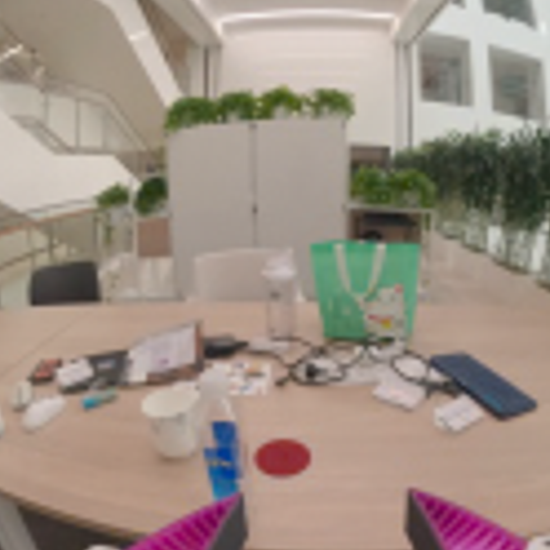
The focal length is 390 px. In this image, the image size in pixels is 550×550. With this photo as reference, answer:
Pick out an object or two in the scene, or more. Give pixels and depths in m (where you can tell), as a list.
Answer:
- green bag (370, 286): 0.958 m
- white cup (175, 423): 0.544 m
- small blue bottle (223, 459)

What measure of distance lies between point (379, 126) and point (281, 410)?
24.218ft

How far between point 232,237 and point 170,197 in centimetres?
72.6

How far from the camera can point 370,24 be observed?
6.622 meters

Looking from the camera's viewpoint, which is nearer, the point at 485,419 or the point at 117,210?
the point at 485,419

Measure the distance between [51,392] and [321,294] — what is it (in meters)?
0.739

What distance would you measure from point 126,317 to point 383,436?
3.324 ft

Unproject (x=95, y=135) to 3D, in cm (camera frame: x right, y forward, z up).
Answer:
(-312.4, 584.4, 252.4)

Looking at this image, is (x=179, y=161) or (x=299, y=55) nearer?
(x=179, y=161)

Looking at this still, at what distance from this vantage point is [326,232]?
345.9 cm

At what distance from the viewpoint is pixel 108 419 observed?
686 millimetres

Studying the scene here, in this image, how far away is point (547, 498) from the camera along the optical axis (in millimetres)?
390

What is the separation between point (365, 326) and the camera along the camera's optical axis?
3.206 ft

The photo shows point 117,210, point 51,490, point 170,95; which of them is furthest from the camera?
point 170,95

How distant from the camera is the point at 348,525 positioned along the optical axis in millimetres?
416

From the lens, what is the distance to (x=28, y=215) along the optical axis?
172.48 inches

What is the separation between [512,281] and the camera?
3.142m

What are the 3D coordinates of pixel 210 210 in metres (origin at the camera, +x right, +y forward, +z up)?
(-0.601, 3.550, 0.609)
